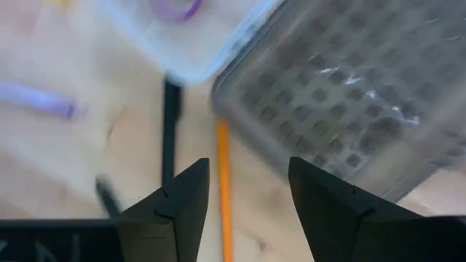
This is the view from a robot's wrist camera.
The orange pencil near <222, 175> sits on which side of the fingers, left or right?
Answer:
My answer: left.
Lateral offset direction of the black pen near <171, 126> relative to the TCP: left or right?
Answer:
Left for the black pen near <171, 126>.
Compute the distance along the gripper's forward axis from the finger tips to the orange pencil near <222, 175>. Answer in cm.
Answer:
Approx. 6.5 cm.
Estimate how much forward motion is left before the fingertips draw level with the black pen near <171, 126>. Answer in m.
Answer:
It's 0.077 m.
